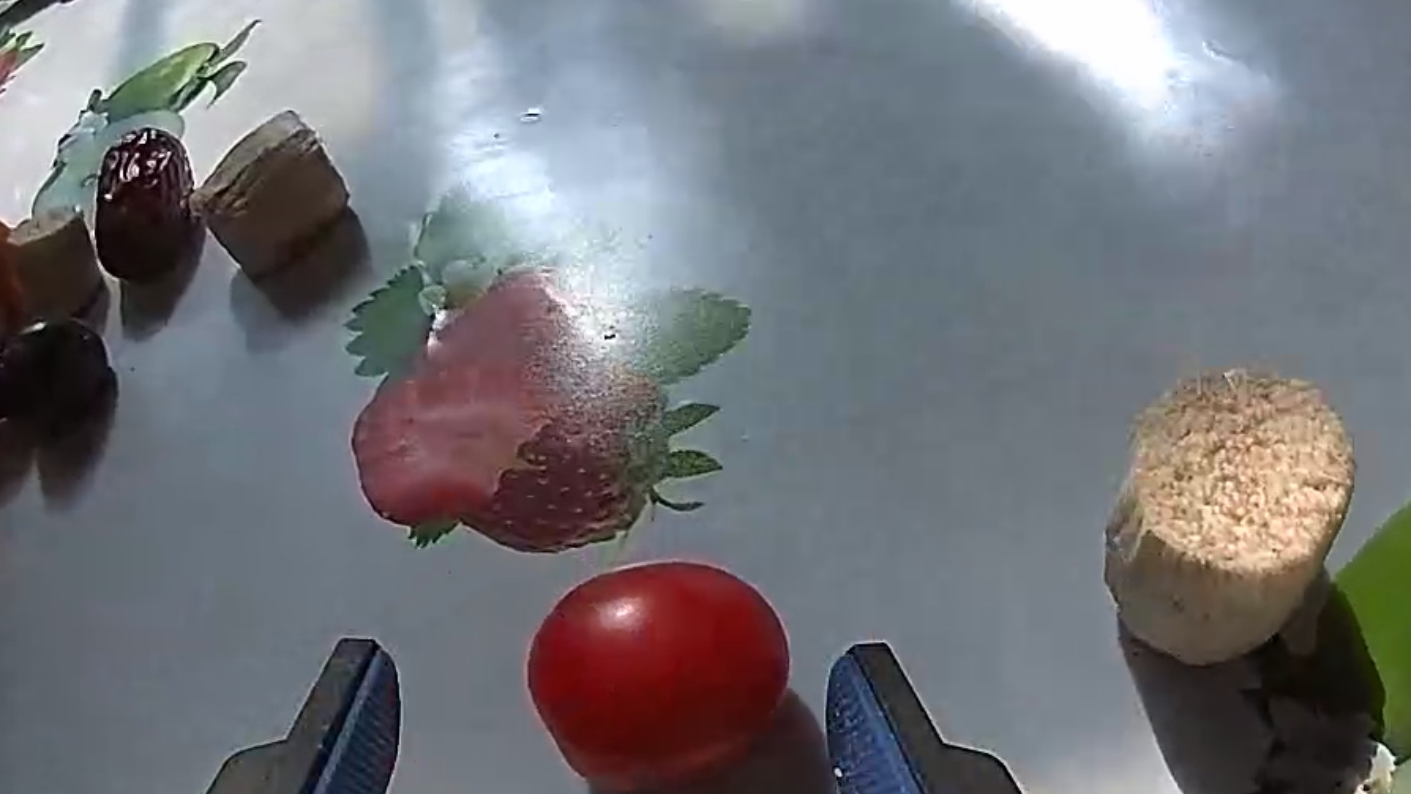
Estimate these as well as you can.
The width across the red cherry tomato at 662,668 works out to 3.1cm.
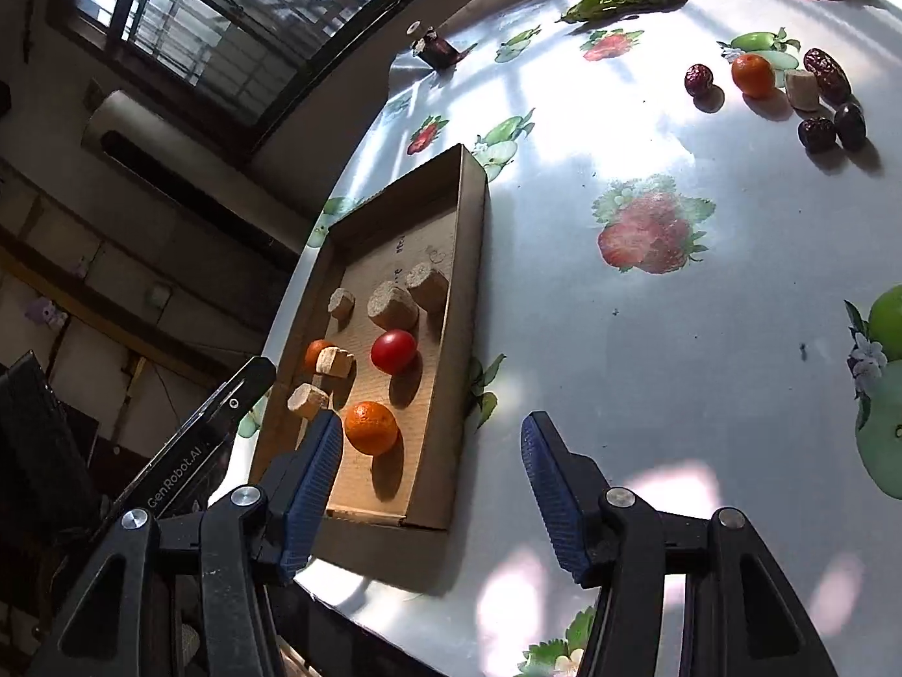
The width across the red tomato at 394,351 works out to 3.2cm.
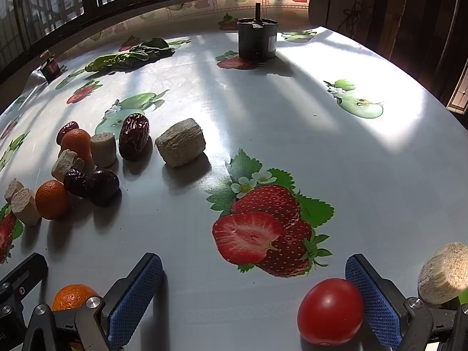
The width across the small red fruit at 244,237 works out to 3.7cm.
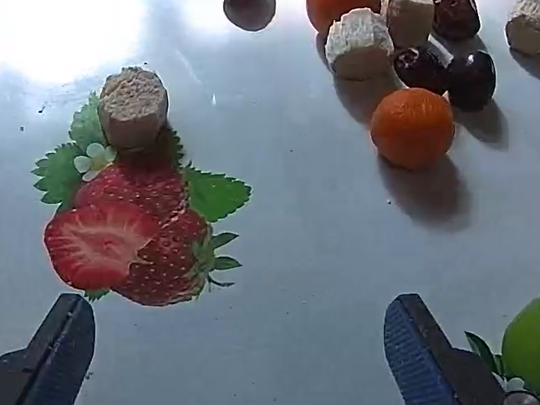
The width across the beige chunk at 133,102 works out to 2.5cm.
